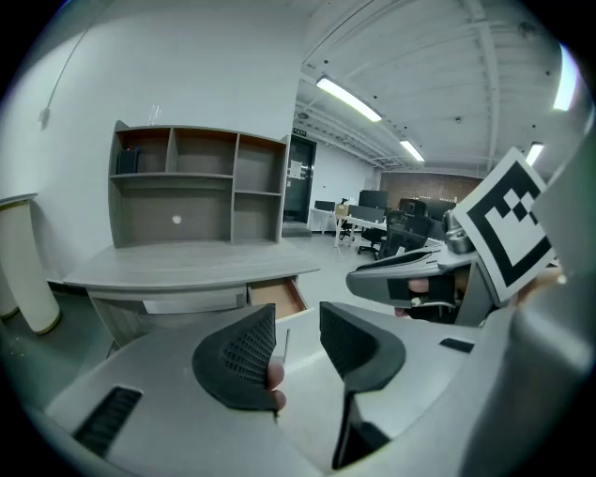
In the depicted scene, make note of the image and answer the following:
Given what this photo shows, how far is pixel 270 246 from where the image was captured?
0.732 m

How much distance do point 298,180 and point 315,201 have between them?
74.6 centimetres

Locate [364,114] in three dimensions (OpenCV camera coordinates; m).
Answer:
(0.997, -1.851, 1.595)

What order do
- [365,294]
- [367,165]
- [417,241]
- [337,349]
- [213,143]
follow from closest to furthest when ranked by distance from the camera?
[337,349], [365,294], [213,143], [417,241], [367,165]

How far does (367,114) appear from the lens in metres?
1.575

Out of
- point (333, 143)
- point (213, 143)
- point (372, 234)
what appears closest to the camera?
point (213, 143)

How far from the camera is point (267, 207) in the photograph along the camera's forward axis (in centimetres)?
82.7

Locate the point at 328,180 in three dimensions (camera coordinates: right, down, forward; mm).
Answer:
(877, -1684, 3921)

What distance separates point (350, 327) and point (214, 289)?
1.556 feet

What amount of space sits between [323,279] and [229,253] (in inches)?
57.53

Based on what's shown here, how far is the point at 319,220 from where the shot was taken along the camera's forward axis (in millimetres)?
4133

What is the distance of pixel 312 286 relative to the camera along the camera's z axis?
162.3 centimetres

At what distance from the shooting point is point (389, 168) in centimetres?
451.3

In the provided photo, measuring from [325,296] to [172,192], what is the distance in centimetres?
156.2

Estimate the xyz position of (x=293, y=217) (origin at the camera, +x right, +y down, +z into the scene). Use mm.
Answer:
(-132, -595, 3956)

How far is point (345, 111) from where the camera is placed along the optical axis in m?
2.105

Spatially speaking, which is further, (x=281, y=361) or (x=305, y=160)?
(x=305, y=160)

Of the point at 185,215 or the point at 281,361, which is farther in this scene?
the point at 281,361

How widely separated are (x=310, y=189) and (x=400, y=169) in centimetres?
353.1

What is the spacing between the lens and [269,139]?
23.66 inches

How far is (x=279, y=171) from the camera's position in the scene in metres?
0.744

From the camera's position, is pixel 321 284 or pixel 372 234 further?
pixel 372 234

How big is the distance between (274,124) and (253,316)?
953 mm
